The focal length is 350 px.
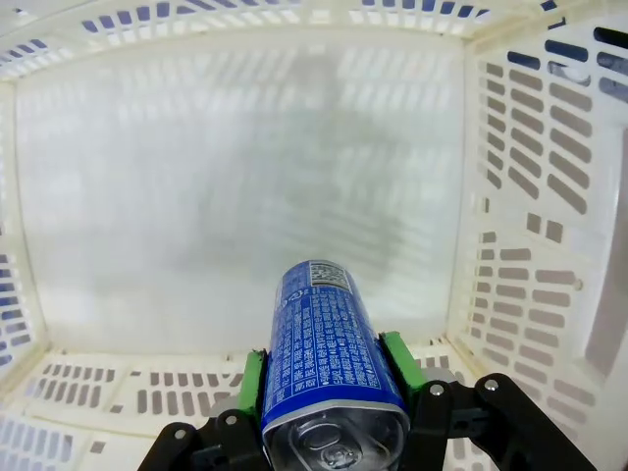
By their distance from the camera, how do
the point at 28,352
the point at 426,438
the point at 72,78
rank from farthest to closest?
the point at 28,352 > the point at 72,78 > the point at 426,438

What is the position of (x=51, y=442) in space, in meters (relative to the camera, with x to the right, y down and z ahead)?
(-0.177, 0.123, 0.159)

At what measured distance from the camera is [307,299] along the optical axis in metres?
0.153

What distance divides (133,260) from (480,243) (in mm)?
248

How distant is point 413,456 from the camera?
0.074m

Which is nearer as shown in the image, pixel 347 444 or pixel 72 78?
pixel 347 444

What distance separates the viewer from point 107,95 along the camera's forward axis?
7.76 inches

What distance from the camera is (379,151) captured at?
0.228 metres

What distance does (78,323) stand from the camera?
0.248 meters

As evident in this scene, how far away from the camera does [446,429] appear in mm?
80

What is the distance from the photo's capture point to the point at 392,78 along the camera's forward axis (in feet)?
0.697

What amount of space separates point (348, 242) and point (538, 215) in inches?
5.02

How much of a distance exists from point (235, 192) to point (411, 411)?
18.1cm

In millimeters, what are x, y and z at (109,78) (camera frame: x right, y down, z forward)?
(-146, -121, 193)

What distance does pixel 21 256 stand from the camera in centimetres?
21.7

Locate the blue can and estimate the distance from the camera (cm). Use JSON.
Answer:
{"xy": [324, 344], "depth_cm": 11.7}

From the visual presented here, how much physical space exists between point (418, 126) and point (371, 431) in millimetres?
198

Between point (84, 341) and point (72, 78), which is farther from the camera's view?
point (84, 341)
